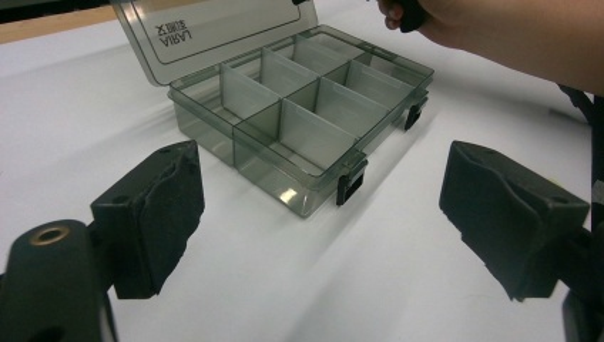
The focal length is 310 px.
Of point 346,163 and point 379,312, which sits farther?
point 346,163

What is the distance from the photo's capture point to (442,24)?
0.32 meters

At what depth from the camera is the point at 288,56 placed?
30.5cm

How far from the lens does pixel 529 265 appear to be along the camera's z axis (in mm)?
70

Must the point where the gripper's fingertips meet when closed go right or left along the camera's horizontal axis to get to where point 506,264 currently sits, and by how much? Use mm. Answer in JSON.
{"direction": "right", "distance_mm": 46}

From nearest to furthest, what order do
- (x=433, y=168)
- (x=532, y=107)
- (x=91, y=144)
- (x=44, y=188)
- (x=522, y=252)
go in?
(x=522, y=252), (x=44, y=188), (x=91, y=144), (x=433, y=168), (x=532, y=107)

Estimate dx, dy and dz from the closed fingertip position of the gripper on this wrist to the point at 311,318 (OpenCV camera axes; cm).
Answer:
(0.0, 7.9, 4.8)

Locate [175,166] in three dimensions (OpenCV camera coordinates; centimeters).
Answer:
(-3.4, -0.1, 8.4)

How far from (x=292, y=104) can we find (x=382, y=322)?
145 mm

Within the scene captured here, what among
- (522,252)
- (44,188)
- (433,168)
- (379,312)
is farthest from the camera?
(433,168)

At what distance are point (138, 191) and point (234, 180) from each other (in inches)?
5.71

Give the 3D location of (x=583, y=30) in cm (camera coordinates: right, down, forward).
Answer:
(24.7, -12.4, 27.1)

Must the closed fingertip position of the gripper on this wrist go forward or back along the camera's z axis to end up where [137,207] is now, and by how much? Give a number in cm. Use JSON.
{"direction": "back", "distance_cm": 4.0}

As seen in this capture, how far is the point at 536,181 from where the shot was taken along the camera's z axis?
0.07m

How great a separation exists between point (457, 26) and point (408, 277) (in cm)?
26.1

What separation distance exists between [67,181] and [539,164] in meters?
0.37

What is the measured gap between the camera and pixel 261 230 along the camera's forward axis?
18.9cm

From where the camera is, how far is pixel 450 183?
0.310ft

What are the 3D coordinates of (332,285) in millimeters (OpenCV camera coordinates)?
(17, 63, 170)

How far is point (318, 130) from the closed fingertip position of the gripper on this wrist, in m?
0.11

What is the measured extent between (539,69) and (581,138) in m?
0.09

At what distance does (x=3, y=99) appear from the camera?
241mm

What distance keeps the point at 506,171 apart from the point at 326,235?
0.416ft

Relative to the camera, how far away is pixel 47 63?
284 mm

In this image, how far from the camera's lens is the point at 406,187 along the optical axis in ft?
0.77

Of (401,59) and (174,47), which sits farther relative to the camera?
(401,59)

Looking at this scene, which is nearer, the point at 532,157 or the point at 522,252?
the point at 522,252
